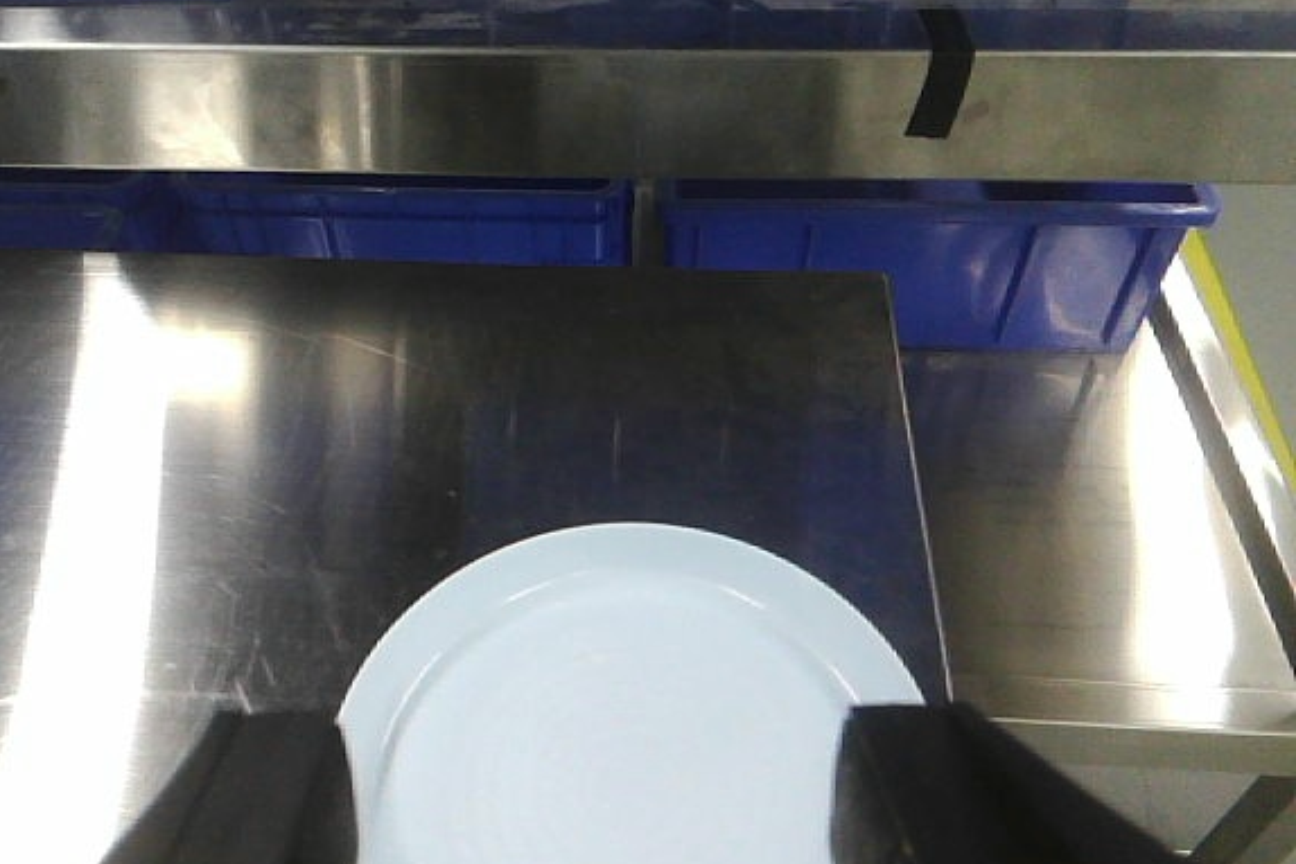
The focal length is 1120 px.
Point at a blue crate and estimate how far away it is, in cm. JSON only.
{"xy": [1008, 265], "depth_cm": 102.5}
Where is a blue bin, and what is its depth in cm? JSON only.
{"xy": [134, 213], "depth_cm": 93.1}
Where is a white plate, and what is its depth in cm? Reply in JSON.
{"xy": [590, 732], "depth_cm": 35.8}
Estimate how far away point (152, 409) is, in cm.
46.9
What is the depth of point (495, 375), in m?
0.479
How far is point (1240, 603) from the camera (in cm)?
89.0
